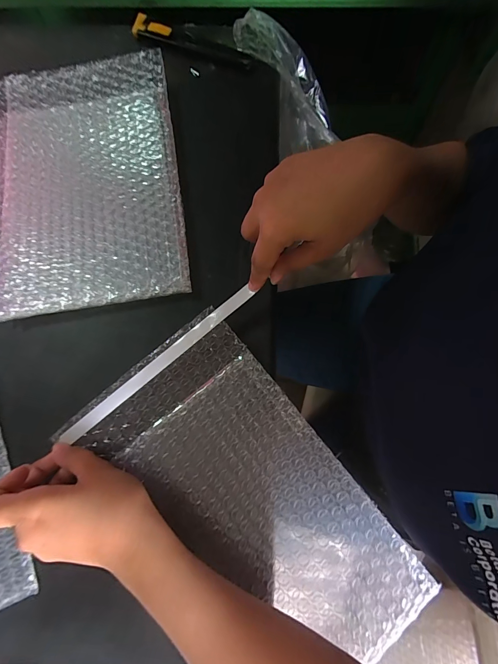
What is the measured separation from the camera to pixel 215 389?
0.991ft

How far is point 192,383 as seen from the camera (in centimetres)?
30.6

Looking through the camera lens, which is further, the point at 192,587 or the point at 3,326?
the point at 3,326

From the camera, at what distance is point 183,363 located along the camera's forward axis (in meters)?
0.306

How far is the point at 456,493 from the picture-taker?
0.643ft

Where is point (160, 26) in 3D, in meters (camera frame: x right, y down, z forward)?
(-0.107, -0.377, 0.378)

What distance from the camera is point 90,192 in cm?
35.0

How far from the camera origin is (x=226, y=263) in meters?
0.362

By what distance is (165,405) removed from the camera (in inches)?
12.04

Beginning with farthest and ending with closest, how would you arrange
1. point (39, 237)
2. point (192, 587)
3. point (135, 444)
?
point (39, 237) → point (135, 444) → point (192, 587)

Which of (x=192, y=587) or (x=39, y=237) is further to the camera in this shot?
(x=39, y=237)

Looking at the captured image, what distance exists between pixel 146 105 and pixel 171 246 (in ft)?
0.583

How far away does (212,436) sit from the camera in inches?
11.77

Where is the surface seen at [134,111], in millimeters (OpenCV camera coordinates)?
(-130, -256, 362)

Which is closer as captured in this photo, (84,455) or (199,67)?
(84,455)

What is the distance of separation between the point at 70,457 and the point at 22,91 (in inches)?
16.31

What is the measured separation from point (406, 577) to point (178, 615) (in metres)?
0.182

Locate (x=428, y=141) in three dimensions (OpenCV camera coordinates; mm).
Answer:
(694, -736, 1143)

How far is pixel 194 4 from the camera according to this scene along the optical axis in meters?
0.487

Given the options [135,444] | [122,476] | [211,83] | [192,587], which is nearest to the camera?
[192,587]

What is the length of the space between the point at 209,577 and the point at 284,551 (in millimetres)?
71

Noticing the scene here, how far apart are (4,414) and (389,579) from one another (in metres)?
0.367

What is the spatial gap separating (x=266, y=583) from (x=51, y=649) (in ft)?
0.584
